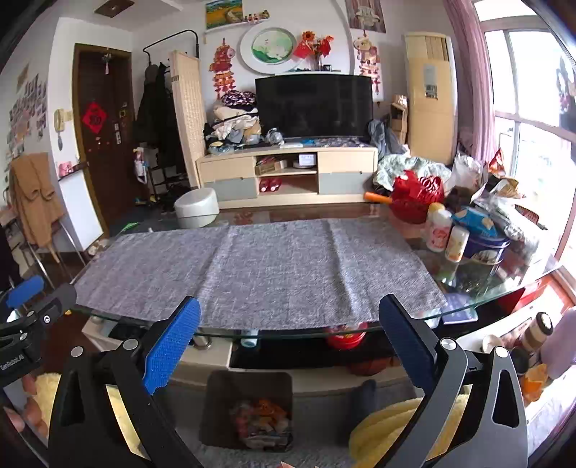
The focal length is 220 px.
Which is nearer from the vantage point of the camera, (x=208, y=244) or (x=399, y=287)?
(x=399, y=287)

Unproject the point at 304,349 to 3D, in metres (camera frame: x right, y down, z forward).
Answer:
(0.041, 0.273, 0.491)

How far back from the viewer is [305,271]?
483mm

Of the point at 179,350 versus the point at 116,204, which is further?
the point at 116,204

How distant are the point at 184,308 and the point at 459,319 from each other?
0.65m

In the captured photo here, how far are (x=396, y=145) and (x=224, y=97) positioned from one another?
1615 mm

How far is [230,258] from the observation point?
0.55 m

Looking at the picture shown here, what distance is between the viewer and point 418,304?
14.09 inches

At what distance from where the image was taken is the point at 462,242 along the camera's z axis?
0.42 metres

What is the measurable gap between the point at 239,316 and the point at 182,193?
203.7cm

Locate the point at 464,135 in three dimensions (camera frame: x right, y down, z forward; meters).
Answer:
(1.593, -0.913, 1.359)

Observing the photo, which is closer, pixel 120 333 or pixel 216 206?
pixel 120 333

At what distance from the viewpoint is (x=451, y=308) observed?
33.2 centimetres

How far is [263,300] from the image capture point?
1.368ft

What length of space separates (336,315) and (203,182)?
1714 millimetres

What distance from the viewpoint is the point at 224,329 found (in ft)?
1.17

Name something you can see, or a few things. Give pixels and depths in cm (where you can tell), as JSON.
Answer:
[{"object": "red basket", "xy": [417, 198], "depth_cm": 57.4}, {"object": "blue tin", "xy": [484, 248]}]

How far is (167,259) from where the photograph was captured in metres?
0.56
